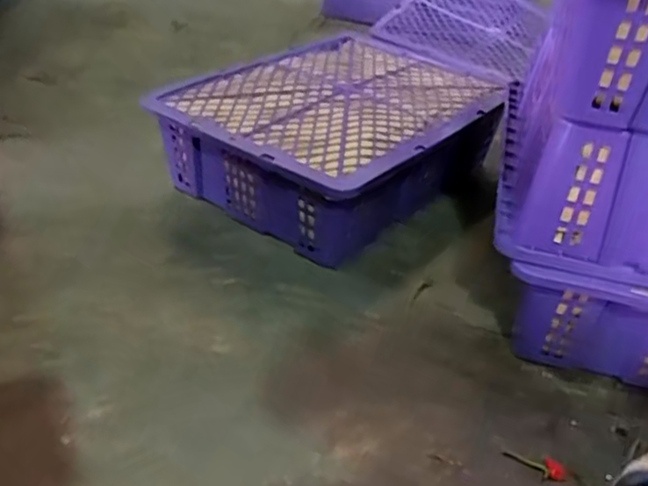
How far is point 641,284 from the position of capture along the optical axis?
587mm

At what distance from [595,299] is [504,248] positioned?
93 mm

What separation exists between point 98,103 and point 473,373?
89.7 cm

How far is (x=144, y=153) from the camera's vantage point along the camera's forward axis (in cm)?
120.6

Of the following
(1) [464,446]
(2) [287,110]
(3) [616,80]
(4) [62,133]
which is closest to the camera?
(3) [616,80]

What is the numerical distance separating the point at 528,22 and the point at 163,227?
38.74 inches

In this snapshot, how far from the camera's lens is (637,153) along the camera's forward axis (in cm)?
56.0

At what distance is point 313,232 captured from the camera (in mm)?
771

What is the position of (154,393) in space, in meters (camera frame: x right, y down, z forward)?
(-0.154, 0.137, 0.609)

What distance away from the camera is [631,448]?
23.97 inches

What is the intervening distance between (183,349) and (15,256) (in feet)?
0.828

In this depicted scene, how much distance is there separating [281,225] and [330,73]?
0.278m

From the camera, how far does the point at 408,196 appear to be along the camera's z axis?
85.1 centimetres

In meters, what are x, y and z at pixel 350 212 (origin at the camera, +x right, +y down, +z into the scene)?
(0.031, -0.035, 0.761)

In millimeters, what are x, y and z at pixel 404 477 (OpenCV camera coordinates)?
(68, 197, 561)

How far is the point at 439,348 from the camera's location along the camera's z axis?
2.237 feet

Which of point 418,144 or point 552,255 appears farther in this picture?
point 418,144

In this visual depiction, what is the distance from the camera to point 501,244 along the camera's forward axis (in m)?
0.627

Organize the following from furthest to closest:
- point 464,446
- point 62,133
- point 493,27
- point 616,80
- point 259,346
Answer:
point 493,27 > point 62,133 > point 259,346 > point 464,446 > point 616,80

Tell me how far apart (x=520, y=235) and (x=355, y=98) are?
35.1 centimetres

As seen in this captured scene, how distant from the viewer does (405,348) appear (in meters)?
0.677

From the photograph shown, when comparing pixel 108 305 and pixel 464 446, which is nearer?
pixel 464 446

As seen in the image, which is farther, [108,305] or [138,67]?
[138,67]
